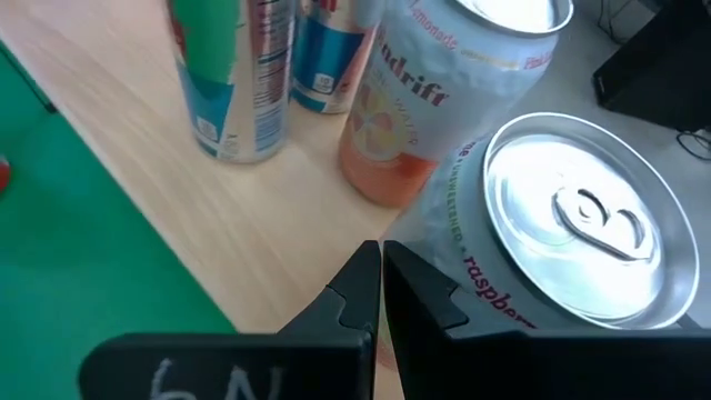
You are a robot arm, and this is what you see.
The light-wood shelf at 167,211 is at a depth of 188 mm.
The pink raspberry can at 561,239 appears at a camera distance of 89 mm.
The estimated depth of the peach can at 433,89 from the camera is 127 mm.
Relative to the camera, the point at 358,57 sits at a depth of 194 mm.
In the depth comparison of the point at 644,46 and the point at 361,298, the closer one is the point at 361,298.
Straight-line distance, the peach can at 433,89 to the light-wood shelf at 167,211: 148 mm.
